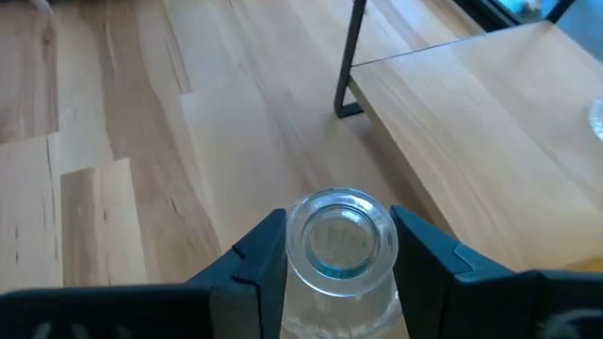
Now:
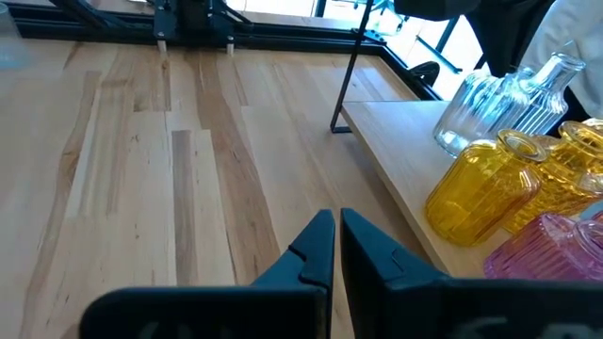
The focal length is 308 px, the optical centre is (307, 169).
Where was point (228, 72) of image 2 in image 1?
[156, 27]
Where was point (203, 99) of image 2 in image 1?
[114, 94]
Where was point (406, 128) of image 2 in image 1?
[473, 103]
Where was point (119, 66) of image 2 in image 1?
out of view
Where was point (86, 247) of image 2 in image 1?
out of view
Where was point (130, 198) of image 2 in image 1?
out of view
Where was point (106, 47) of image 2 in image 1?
out of view
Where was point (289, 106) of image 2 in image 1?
[262, 78]
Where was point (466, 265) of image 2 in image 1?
out of view
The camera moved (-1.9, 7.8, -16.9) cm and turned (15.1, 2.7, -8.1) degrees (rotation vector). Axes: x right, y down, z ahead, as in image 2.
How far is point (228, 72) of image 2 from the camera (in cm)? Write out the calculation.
Match in image 1: (156, 27)
Lens distortion: small
Without the rotation = (156, 27) rotated by (-15.1, -2.7, 8.1) degrees = (167, 96)
Disparity in x = 167 - 228 = -61 px
Pixels from centre = 167 - 307 = -140 px
Depth = (focal length · move right - pixels from centre · move ahead) / disparity = (308 · (-1.9) - (-140) · (-16.9)) / (-61) = (-585.2 - 2366) / (-61) = -2951.2 / (-61) = 48.4 cm
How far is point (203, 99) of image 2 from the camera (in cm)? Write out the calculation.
Match in image 1: (114, 94)
Lens distortion: small
Without the rotation = (114, 94) rotated by (-15.1, -2.7, 8.1) degrees = (108, 148)
Disparity in x = 108 - 203 = -95 px
Pixels from centre = 108 - 307 = -199 px
Depth = (focal length · move right - pixels from centre · move ahead) / disparity = (308 · (-1.9) - (-199) · (-16.9)) / (-95) = (-585.2 - 3363.1) / (-95) = -3948.3 / (-95) = 41.6 cm
